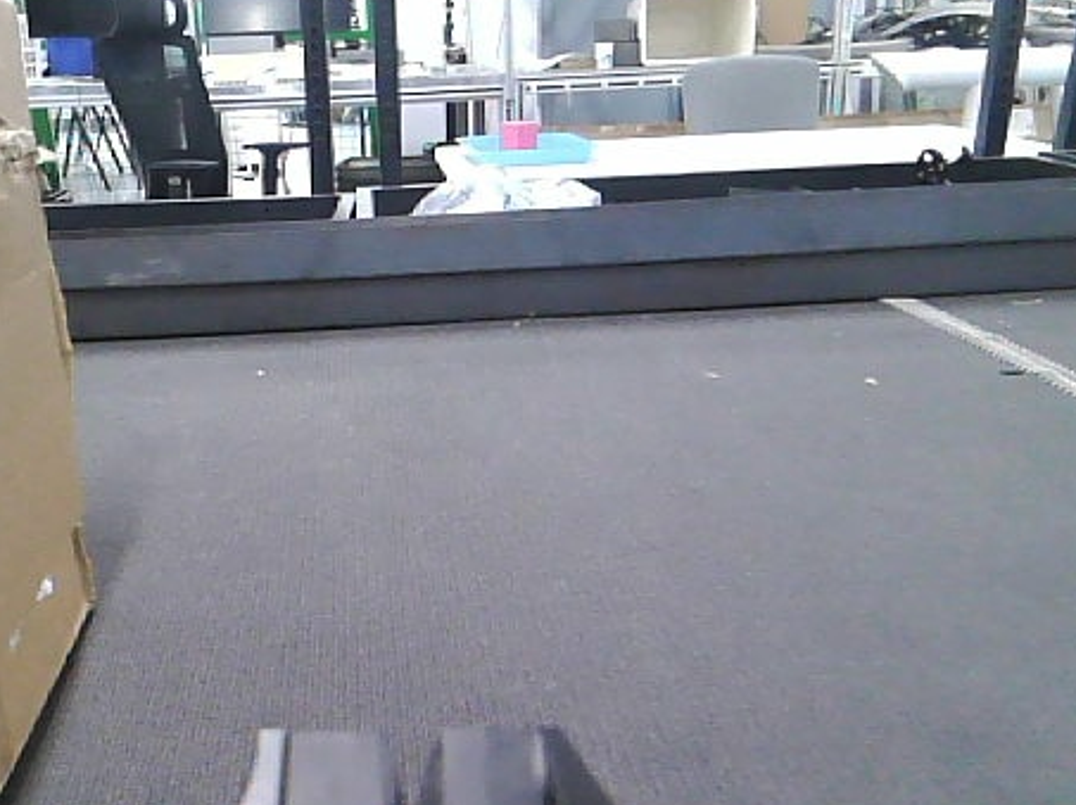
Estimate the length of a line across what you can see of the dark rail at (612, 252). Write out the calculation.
True size ~ 8.4 cm
Edges: (610, 207), (616, 311)
Size in the image = sqrt((616 - 610)**2 + (311 - 207)**2) = 104 px
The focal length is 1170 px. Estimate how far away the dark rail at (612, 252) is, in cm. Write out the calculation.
Depth = focal length * true size / size in the image = 1170 * 8.4 / 104 = 94.5 cm
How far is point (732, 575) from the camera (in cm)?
50.5
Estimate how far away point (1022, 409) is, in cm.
68.9
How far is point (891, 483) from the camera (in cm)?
59.5
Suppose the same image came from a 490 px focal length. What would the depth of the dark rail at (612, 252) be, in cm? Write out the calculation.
Depth = focal length * true size / size in the image = 490 * 8.4 / 104 = 39.6 cm
